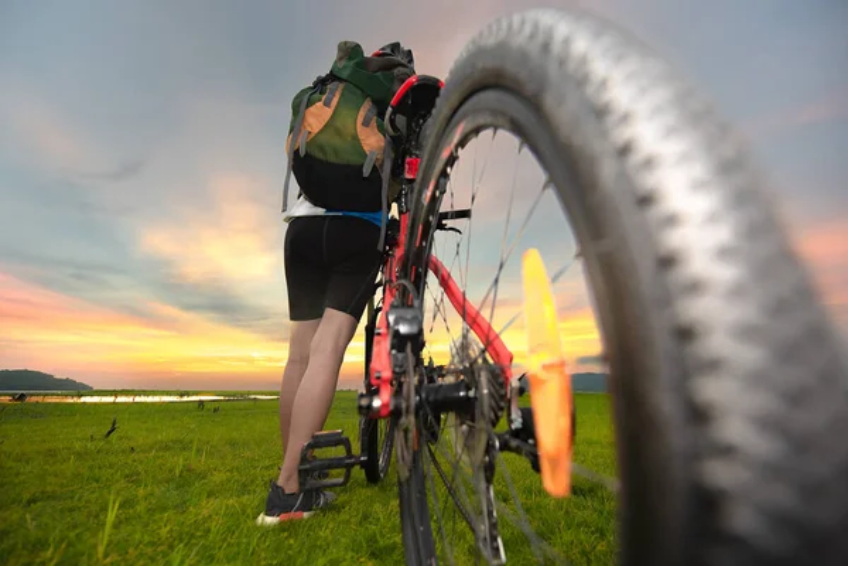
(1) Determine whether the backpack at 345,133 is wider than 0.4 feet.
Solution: Yes.
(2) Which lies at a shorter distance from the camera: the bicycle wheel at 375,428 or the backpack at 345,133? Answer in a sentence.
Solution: The nearer to the camera, of the bicycle wheel at 375,428 and the backpack at 345,133, is the backpack.
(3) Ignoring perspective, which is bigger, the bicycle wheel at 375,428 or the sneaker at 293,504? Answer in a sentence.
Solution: Of the two objects, the bicycle wheel at 375,428 and the sneaker at 293,504, the larger is the bicycle wheel.
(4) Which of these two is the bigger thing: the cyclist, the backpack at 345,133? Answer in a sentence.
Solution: Of the cyclist and the backpack at 345,133, the bigger one in real life is the cyclist.
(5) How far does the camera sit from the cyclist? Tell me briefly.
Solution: The camera is separated from the cyclist by 6.1 feet.
